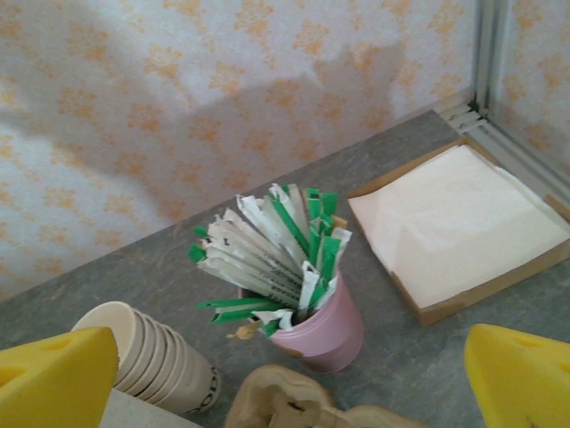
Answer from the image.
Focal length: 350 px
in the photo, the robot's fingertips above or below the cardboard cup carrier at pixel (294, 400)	above
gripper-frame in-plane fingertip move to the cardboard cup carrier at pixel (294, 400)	6 millimeters right; 281 millimeters down
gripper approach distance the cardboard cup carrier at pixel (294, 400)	182 millimeters
